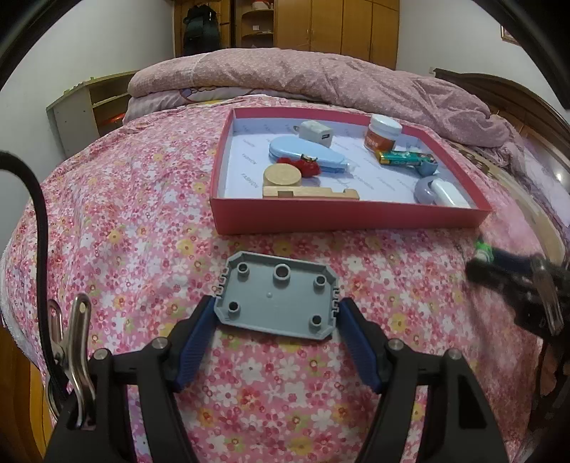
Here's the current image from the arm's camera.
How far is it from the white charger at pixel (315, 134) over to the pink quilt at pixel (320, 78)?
54.8 centimeters

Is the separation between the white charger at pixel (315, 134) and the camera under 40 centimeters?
yes

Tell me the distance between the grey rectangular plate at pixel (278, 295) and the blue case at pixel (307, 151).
13.6 centimeters

